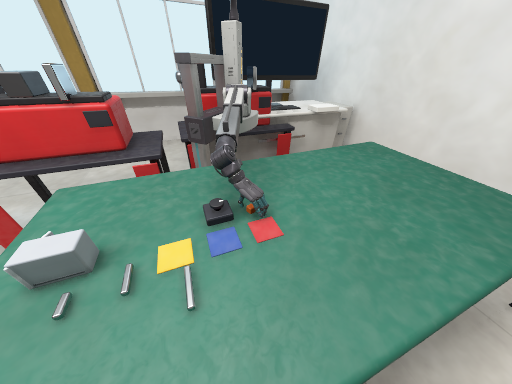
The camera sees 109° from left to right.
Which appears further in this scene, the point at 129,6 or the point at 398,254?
the point at 129,6

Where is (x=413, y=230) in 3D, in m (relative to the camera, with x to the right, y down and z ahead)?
(0.571, 0.140, 0.663)

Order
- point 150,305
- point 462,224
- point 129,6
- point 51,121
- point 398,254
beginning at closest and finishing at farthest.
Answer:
1. point 150,305
2. point 398,254
3. point 462,224
4. point 51,121
5. point 129,6

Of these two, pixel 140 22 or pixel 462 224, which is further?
pixel 140 22

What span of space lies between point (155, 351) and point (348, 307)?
0.439 meters

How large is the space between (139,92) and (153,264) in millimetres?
3250

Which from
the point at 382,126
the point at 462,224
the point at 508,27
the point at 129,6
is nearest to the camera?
the point at 462,224

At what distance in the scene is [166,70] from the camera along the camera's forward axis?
2.925 metres

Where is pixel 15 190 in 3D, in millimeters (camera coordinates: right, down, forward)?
(-2759, -17, 2096)

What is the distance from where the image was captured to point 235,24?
3.675ft

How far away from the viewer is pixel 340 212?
737mm

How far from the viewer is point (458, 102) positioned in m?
1.569

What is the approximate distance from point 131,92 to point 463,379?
4.260 meters

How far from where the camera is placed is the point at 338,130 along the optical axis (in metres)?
2.585

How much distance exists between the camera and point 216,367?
354 millimetres

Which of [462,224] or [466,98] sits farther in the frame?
[466,98]

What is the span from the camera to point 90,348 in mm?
374

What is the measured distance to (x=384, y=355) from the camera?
375 mm

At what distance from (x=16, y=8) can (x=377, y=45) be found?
165.03 inches

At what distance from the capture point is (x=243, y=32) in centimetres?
173.9

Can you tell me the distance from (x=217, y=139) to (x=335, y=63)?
2854 mm

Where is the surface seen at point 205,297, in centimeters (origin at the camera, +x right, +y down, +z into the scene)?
(-12.7, 26.5, 46.0)

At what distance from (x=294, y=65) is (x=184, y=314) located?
2.453 metres
